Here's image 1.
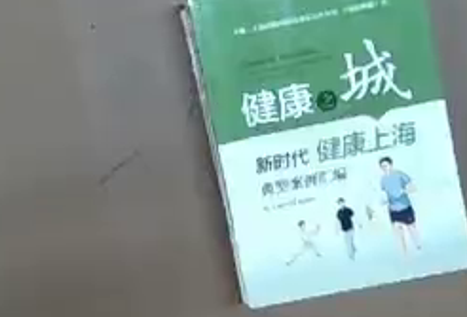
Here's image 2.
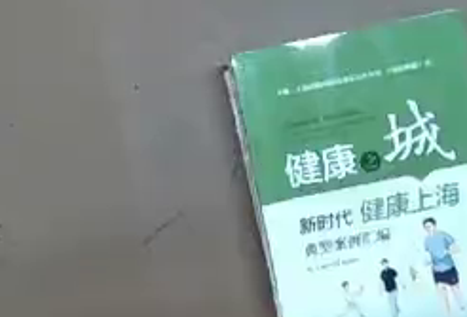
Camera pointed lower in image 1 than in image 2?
yes

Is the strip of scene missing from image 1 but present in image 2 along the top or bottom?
top

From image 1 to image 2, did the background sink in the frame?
yes

